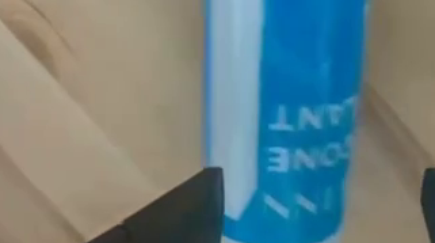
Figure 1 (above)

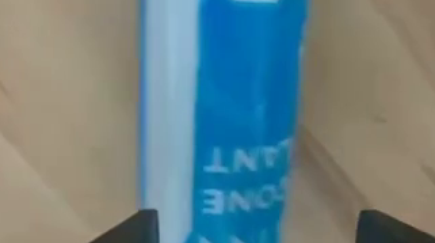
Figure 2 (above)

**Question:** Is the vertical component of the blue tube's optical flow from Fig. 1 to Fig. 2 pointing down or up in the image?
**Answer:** down

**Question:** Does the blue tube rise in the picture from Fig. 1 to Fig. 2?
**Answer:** no

